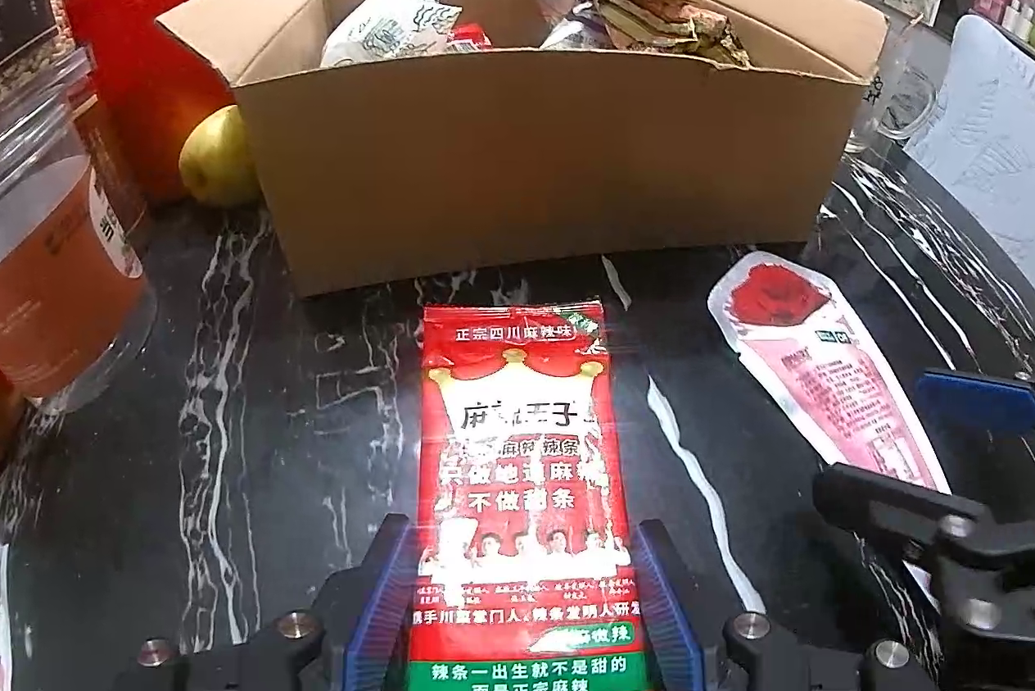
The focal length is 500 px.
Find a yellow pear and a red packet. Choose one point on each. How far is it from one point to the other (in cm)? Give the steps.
Yellow pear: at (218, 170), depth ≈ 18.6 cm
Red packet: at (527, 632), depth ≈ 10.5 cm
Offset in the image plane ≈ 21.2 cm
Depth offset = 18.6 - 10.5 = 8.1 cm
Total distance = sqrt(offset in the image plane^2 + depth offset^2) = sqrt(21.2^2 + 8.1^2) = 22.7 cm
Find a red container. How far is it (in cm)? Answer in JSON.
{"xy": [154, 84], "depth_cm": 16.8}
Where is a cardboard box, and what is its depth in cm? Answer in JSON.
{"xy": [422, 165], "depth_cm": 14.3}
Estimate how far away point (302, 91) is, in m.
0.113
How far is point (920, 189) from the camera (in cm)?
27.4
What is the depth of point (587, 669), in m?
0.101
